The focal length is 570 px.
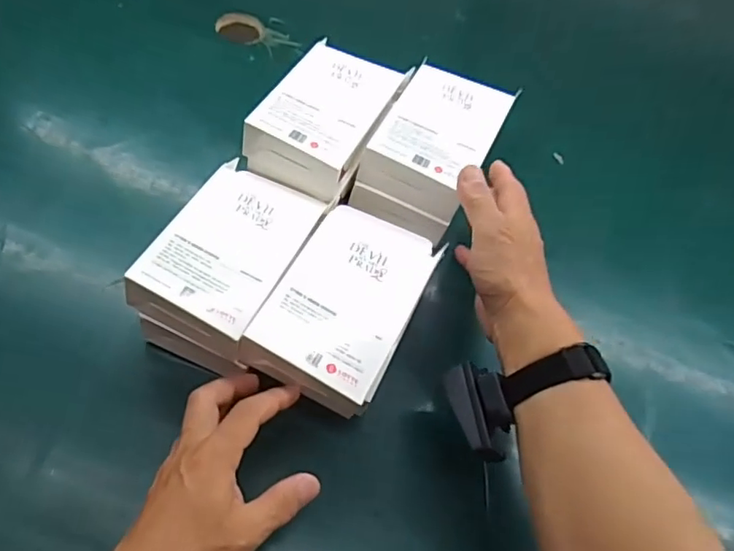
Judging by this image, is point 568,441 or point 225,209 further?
point 225,209

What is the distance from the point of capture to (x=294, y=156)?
507 mm

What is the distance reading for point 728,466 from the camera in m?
0.50

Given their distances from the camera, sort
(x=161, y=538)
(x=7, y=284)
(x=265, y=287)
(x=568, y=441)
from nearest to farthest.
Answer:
1. (x=161, y=538)
2. (x=568, y=441)
3. (x=265, y=287)
4. (x=7, y=284)

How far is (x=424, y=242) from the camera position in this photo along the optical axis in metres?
0.51

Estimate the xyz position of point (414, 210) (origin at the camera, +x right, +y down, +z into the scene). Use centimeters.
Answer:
(3.9, -5.8, 53.8)

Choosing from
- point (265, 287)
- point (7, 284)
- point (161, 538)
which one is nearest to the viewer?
point (161, 538)

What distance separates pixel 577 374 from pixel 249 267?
0.23 meters

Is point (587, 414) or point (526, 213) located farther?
point (526, 213)

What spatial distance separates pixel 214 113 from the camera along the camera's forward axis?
61.7 cm

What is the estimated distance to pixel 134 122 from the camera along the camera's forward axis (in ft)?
1.95

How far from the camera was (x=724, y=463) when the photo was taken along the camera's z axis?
0.50 m

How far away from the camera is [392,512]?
0.43 metres

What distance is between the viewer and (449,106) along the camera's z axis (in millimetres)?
556

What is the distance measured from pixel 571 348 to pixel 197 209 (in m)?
0.29

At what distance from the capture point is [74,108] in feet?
1.91

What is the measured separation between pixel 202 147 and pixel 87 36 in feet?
0.70

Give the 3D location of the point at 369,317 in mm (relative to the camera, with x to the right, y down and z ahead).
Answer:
(-1, 31, 416)

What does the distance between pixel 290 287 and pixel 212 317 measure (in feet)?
0.20

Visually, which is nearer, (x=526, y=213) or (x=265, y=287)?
(x=265, y=287)

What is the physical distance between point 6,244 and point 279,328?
287mm

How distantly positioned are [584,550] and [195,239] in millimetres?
326

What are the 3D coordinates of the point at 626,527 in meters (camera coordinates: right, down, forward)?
(0.139, 0.138, 0.322)
